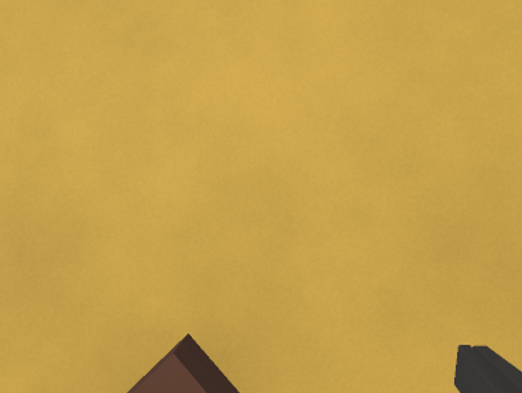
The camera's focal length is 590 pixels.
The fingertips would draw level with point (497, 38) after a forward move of 7cm.
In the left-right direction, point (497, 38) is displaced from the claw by 9cm right.
